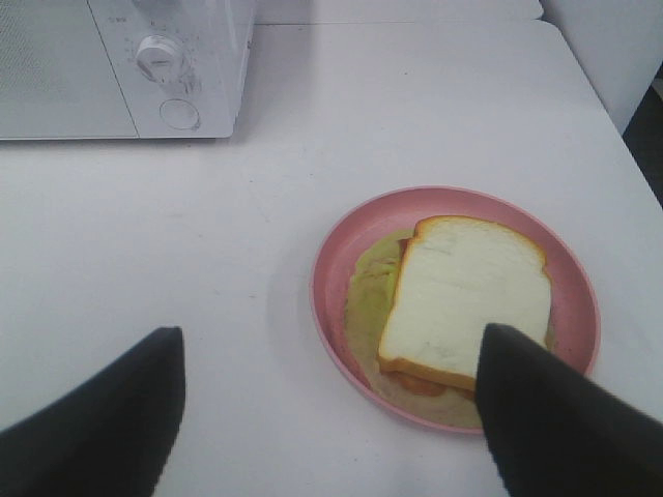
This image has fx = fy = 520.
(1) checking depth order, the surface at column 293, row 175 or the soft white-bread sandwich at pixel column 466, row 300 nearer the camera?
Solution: The soft white-bread sandwich at pixel column 466, row 300
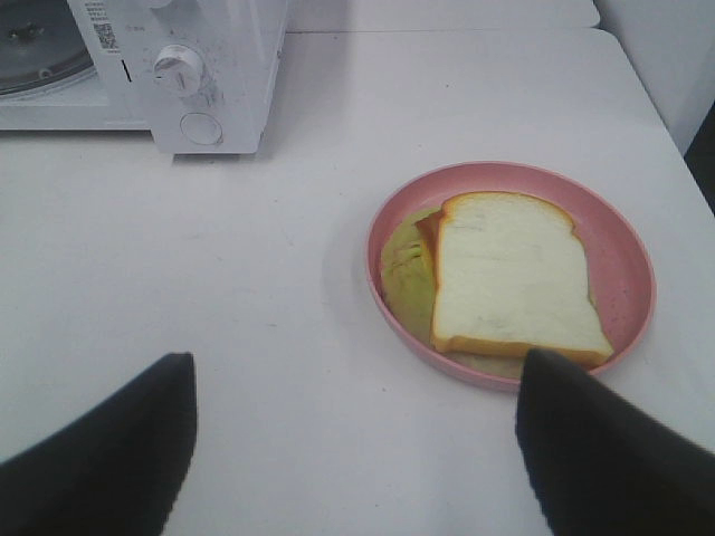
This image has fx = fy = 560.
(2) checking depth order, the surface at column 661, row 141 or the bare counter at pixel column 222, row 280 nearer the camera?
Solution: The bare counter at pixel column 222, row 280
